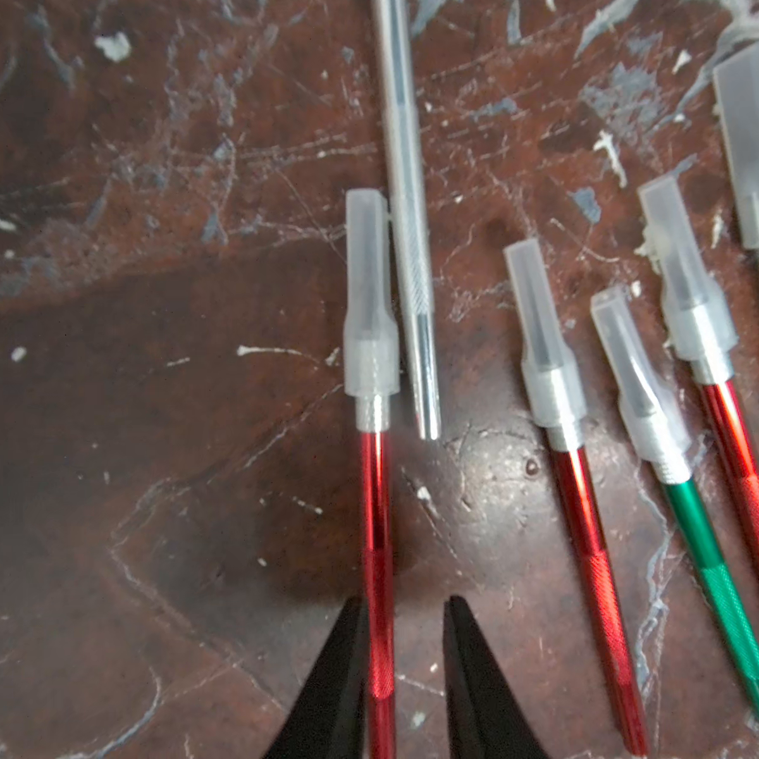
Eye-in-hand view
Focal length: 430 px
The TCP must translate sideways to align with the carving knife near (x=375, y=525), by 0.007 m left.
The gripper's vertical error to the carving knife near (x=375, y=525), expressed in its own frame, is 0.010 m up.
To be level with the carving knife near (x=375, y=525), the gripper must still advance 0.016 m.
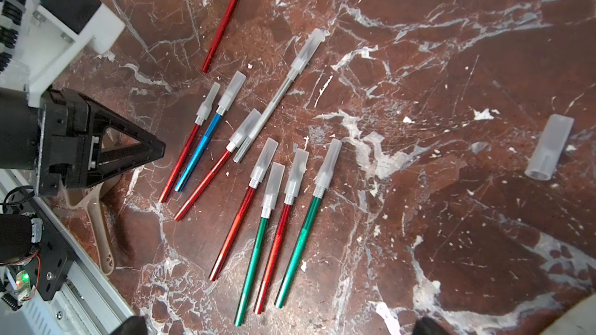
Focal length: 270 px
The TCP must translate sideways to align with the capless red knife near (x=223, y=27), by 0.066 m left.
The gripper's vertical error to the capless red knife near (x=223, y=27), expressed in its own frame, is 0.090 m up.
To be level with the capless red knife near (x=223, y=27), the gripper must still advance 0.295 m.
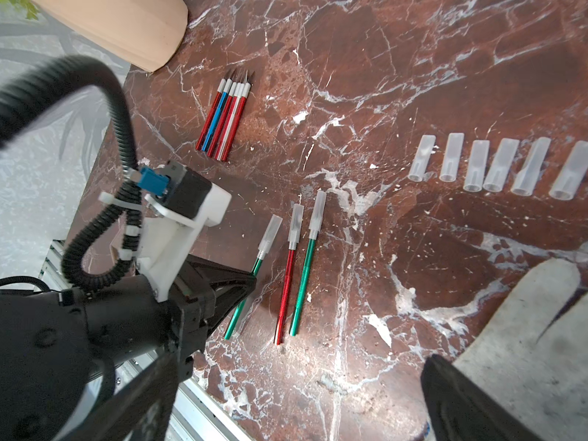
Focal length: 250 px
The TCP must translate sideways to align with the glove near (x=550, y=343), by 0.167 m right.
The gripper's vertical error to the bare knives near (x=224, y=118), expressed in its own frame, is 0.050 m up.
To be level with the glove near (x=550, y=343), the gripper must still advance 0.053 m.
